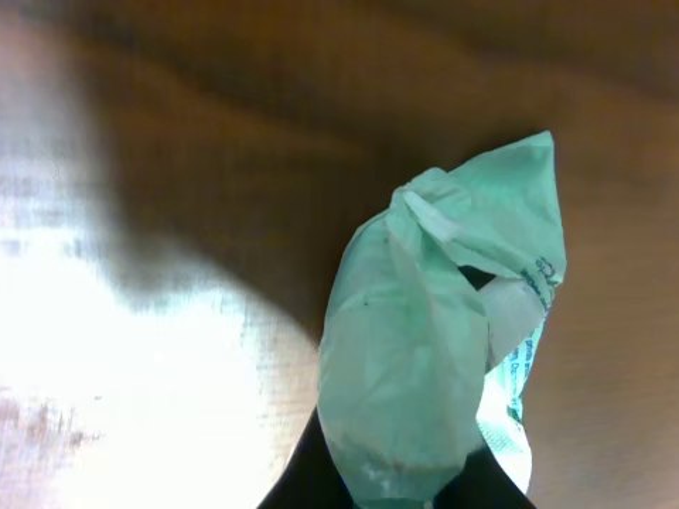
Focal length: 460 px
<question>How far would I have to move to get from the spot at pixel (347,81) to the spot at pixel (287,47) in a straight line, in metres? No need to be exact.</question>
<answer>0.01 meters.</answer>
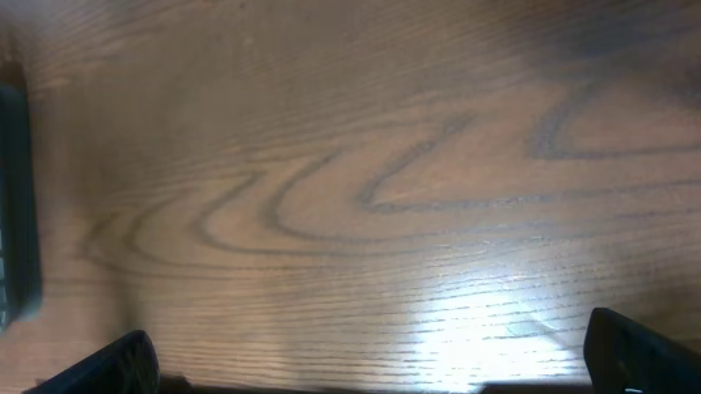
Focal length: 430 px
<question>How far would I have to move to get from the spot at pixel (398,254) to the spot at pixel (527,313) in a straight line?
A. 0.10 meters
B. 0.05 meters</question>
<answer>A</answer>
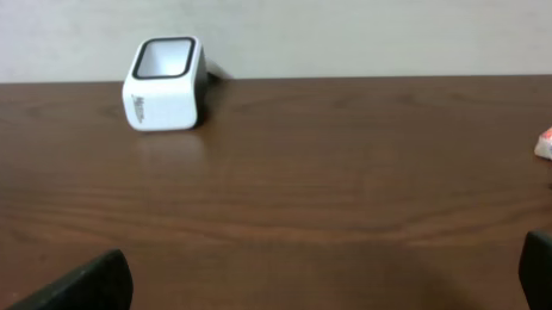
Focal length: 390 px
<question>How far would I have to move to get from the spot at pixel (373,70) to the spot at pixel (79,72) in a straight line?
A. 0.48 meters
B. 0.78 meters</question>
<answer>A</answer>
